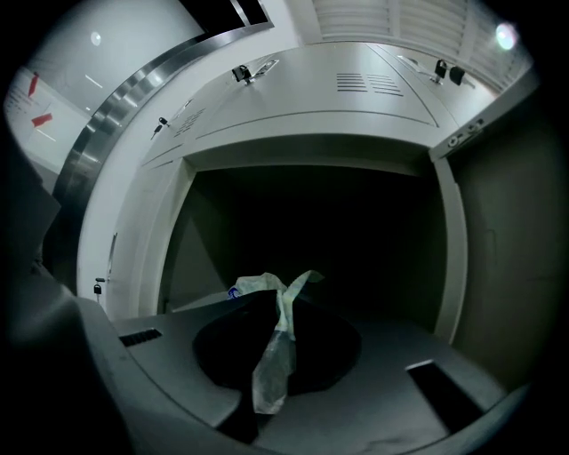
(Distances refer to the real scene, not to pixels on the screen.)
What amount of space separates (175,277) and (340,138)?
0.27 metres

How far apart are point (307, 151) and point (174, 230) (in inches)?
7.99

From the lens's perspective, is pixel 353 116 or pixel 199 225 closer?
pixel 353 116

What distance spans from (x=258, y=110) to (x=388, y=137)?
0.414ft

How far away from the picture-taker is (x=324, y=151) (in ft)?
0.30

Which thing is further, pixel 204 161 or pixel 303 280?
pixel 204 161

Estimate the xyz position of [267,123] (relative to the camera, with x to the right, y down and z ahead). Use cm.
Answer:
(-1.5, -9.1, 10.2)

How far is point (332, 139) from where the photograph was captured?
8.2cm

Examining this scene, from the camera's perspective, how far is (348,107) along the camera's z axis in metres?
0.08

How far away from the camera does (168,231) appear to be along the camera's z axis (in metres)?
0.14

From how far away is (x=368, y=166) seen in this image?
0.09 m

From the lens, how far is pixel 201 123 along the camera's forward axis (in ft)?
0.52

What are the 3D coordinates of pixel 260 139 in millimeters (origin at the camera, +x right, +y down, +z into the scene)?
(-20, -72, 100)

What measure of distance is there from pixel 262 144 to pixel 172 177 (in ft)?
0.41

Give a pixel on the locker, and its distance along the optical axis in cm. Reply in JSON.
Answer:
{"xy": [311, 115], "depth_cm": 8.9}

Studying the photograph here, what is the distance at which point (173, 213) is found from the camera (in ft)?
0.46

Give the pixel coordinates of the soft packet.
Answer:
(259,286)

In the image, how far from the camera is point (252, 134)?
104 mm

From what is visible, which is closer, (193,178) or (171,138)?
(193,178)
